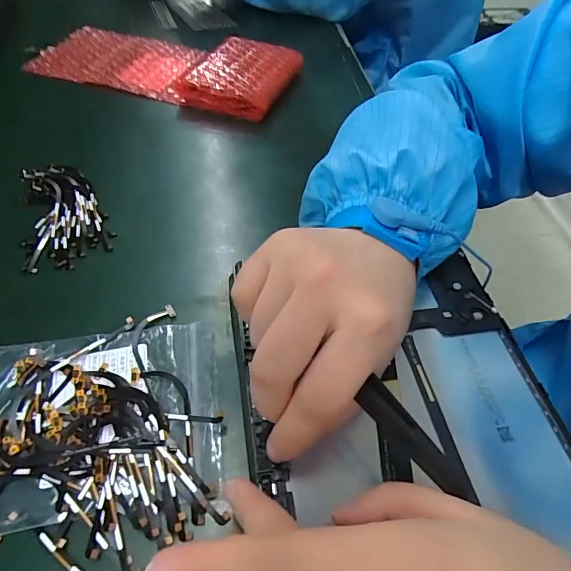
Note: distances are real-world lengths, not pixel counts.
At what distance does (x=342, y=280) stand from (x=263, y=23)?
572 millimetres

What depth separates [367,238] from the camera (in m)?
0.199

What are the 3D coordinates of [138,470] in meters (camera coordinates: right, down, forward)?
(-0.071, 0.089, 0.198)

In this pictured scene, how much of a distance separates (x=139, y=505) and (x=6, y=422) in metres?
0.083

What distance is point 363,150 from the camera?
0.720 ft

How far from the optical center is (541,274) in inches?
49.66

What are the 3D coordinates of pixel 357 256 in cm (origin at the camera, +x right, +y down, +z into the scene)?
(3.1, -1.3, 17.8)

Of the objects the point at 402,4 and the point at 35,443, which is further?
the point at 402,4

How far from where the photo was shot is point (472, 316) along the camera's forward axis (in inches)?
9.31

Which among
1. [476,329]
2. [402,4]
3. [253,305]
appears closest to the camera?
[253,305]

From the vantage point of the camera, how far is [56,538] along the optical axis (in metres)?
0.181

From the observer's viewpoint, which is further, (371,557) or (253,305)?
(253,305)

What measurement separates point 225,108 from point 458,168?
26.5 cm

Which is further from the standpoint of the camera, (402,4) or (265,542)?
(402,4)

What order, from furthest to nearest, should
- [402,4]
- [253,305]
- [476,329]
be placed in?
[402,4] > [476,329] > [253,305]

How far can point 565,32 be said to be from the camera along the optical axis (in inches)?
9.05

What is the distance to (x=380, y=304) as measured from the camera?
6.17 inches

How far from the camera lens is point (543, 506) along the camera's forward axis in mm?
287

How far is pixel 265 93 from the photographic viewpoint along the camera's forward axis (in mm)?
405

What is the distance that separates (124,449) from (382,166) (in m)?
0.192

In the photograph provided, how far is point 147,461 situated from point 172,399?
0.106 feet

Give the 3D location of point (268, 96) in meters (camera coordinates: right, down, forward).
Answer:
(-0.017, -0.185, 0.404)

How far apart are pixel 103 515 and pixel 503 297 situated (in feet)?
4.558
